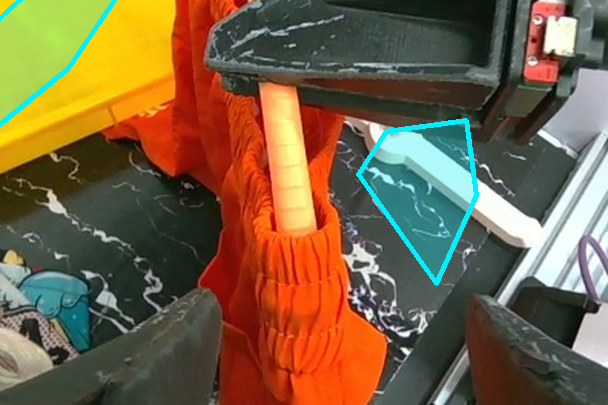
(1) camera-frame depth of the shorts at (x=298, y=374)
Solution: Approx. 18.2 cm.
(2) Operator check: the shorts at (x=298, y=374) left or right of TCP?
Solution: Left.
